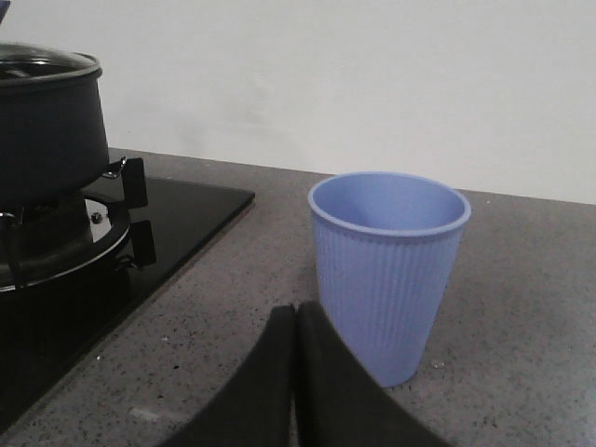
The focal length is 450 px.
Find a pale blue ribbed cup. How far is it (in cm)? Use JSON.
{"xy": [402, 216], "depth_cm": 27.5}
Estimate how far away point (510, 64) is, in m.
0.480
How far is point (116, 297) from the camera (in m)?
0.325
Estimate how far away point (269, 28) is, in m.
0.533
